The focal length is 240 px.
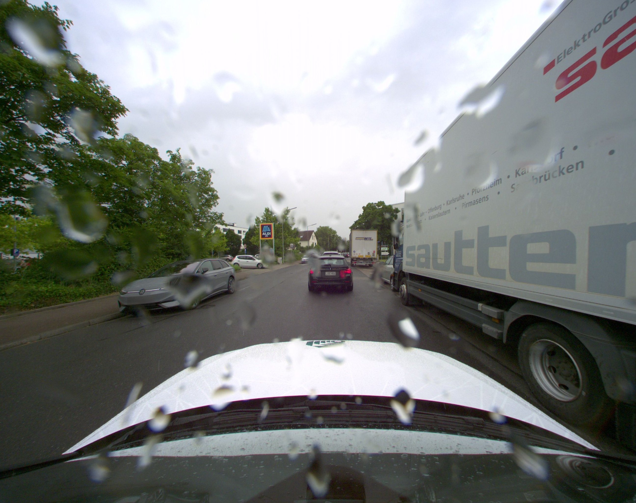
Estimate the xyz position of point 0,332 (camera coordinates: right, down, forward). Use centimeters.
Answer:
(-685, 173, 506)

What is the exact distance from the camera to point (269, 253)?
3654 cm

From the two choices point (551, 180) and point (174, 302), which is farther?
point (174, 302)

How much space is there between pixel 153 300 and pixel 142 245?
6177 millimetres

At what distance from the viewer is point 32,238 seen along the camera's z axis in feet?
79.6

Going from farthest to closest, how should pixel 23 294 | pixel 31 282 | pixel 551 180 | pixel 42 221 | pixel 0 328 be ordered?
1. pixel 42 221
2. pixel 31 282
3. pixel 23 294
4. pixel 0 328
5. pixel 551 180

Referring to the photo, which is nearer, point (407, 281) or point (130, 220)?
point (407, 281)

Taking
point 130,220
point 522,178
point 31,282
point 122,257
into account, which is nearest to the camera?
point 522,178

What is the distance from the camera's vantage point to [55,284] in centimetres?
788

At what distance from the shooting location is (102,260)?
939cm

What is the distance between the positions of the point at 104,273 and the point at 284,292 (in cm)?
693

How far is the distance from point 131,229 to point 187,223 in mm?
2979

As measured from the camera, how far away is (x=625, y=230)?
5.37ft

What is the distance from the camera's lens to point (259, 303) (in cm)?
739

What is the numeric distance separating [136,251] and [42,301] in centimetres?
396

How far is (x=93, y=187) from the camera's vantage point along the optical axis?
10624 millimetres

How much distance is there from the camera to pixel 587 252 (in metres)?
1.88

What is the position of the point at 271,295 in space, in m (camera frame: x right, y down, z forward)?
(-1.86, 1.63, 8.76)

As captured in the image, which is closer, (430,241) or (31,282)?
(430,241)

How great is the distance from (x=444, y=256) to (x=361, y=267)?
21383mm

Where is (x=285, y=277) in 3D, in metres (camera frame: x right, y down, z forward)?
(-2.40, 1.78, 15.59)

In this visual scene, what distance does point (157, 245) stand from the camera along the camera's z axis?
39.4 feet

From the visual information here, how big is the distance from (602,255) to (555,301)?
556 millimetres
